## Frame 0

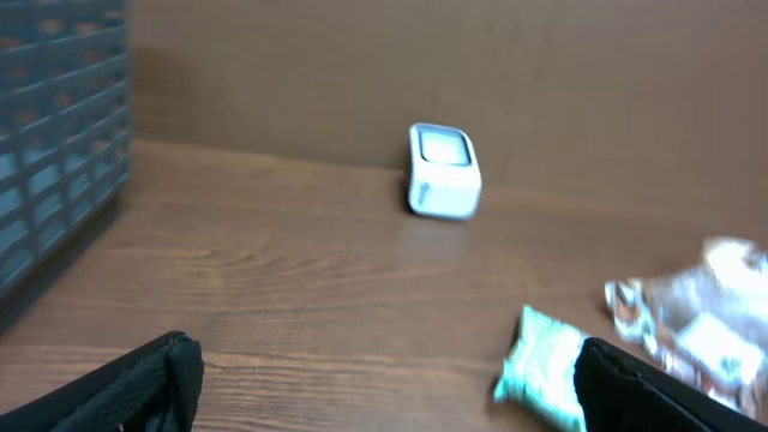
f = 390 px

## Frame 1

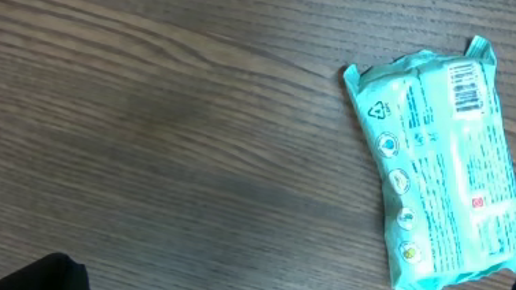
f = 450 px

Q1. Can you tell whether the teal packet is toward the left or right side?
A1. right

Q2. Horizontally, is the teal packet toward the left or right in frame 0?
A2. right

